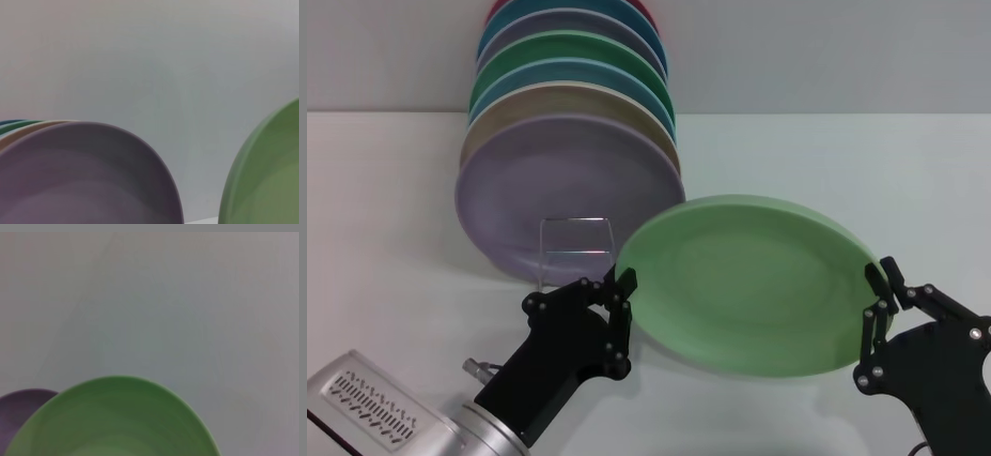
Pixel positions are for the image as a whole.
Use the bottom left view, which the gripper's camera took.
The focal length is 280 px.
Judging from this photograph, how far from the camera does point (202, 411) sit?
1.777ft

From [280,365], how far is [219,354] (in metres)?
0.115

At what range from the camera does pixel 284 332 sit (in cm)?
57.3

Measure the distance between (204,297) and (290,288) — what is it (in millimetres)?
179

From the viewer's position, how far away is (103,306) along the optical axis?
2.155 feet

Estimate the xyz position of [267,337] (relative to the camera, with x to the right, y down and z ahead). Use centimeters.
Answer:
(23.2, -1.3, 57.3)

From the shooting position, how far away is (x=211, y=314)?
609 mm

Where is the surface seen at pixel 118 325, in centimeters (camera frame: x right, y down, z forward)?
(-7.7, -4.2, 63.3)

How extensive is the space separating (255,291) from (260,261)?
0.255 feet

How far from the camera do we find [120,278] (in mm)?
678

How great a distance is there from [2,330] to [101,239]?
1.068 ft

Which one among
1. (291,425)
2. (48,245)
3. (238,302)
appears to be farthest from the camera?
(48,245)

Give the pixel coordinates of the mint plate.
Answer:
(112, 418)

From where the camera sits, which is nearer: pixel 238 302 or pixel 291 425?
pixel 291 425

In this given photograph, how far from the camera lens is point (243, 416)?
52.8 centimetres

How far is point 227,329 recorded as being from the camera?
59.3 centimetres

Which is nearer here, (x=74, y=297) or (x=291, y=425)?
(x=291, y=425)

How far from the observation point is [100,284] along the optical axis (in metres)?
0.679
